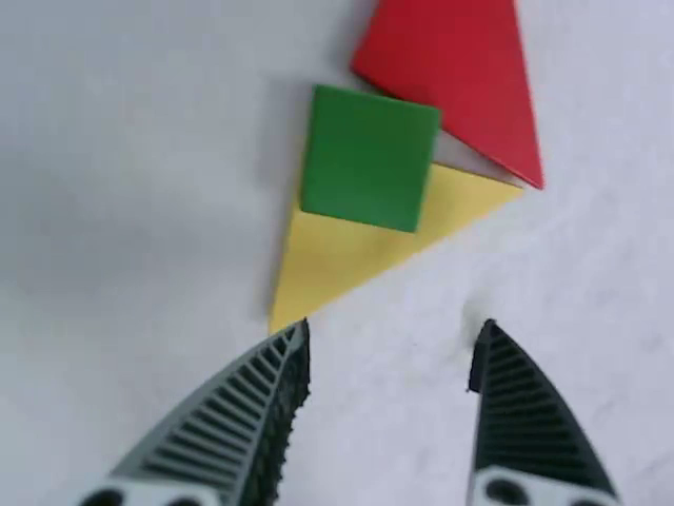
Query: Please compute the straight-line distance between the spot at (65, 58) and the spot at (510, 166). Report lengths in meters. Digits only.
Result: 0.13
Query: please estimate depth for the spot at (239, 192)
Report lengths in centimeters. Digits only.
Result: 15
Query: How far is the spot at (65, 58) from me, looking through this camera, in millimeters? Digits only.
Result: 139
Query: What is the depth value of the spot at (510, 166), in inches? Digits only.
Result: 6
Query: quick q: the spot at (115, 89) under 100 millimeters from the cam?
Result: no
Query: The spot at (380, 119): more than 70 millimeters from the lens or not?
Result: yes
